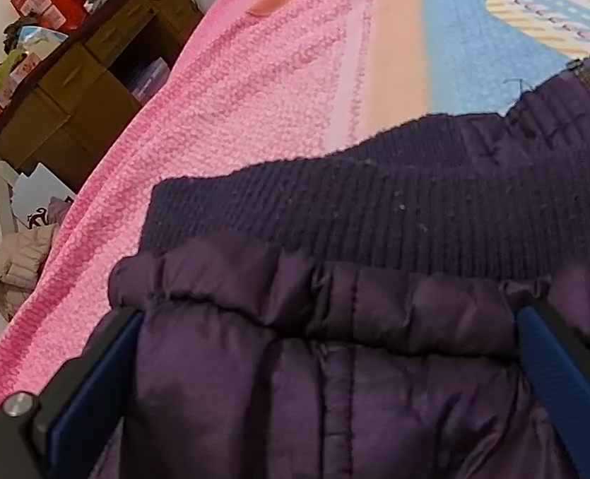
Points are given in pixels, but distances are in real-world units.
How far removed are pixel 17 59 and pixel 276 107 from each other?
157.5cm

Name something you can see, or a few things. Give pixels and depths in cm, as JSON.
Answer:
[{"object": "purple jacket", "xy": [413, 447], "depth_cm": 8.1}, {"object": "red box", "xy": [49, 2], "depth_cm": 154.8}, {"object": "wooden desk", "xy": [81, 101], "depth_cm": 135.8}]

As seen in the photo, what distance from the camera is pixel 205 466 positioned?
84 mm

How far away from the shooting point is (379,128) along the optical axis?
22.4 cm

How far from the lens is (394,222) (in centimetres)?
10.9

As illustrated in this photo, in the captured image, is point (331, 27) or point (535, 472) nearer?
point (535, 472)

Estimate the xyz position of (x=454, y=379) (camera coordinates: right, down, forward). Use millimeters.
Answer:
(36, 33, 91)

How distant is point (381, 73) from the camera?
0.254 metres

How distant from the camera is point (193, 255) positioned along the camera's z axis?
0.108m

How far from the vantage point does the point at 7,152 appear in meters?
1.487

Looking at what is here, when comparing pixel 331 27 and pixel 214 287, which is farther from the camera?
pixel 331 27

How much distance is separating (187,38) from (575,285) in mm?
2116

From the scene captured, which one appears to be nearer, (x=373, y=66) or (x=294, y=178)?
(x=294, y=178)

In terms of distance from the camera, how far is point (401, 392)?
0.089 metres

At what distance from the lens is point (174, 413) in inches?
3.54

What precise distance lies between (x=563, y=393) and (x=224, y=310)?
0.078 metres

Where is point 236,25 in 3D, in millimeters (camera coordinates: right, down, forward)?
(-75, -255, 475)

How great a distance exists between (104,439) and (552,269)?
0.380 feet
